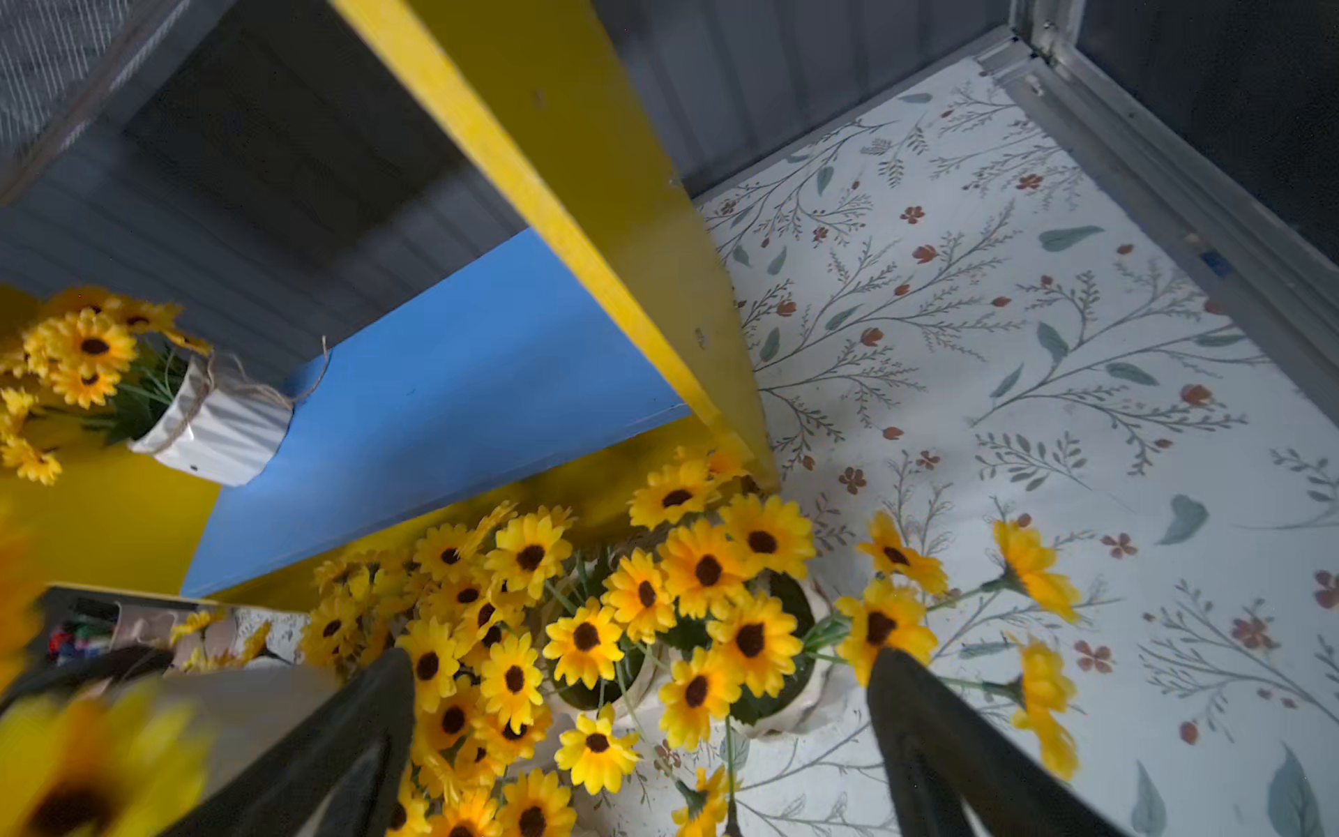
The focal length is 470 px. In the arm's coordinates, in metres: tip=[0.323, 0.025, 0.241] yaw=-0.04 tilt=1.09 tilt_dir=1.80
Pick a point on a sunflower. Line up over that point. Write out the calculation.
Sunflower: at (597, 757)
Going straight down, the gripper lands at: (805, 707)
Offset right in the picture ≈ -0.087 m
Offset up in the picture ≈ -0.019 m
Picture right, in the arm's axes = (cos(yaw), sin(yaw)) = (cos(-0.04), sin(-0.04)) = (0.999, -0.040)
Picture up, in the arm's axes = (-sin(yaw), cos(yaw)) = (0.040, 0.999)
Move = offset right × picture right + offset up × picture up = -0.087 × (0.999, -0.040) + (-0.019) × (0.040, 0.999) = (-0.088, -0.016) m
Target = tip + move = (0.323, 0.025) + (-0.088, -0.016) = (0.235, 0.009) m
Distance to move = √((-0.088)² + (-0.016)²) = 0.089 m
Lined up before moving (within 0.02 m)? 0.089 ≥ 0.02, so no
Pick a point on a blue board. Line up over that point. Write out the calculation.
Blue board: at (495, 381)
Going straight down, the gripper lands at: (805, 707)
Offset right in the picture ≈ -0.162 m
Offset up in the picture ≈ 0.175 m
Picture right, in the arm's axes = (cos(yaw), sin(yaw)) = (cos(-0.04), sin(-0.04)) = (0.999, -0.040)
Picture up, in the arm's axes = (-sin(yaw), cos(yaw)) = (0.040, 0.999)
Move = offset right × picture right + offset up × picture up = -0.162 × (0.999, -0.040) + 0.175 × (0.040, 0.999) = (-0.155, 0.181) m
Target = tip + move = (0.323, 0.025) + (-0.155, 0.181) = (0.168, 0.206) m
Distance to move = √((-0.155)² + 0.181²) = 0.238 m
Lined up before moving (within 0.02 m)? 0.238 ≥ 0.02, so no
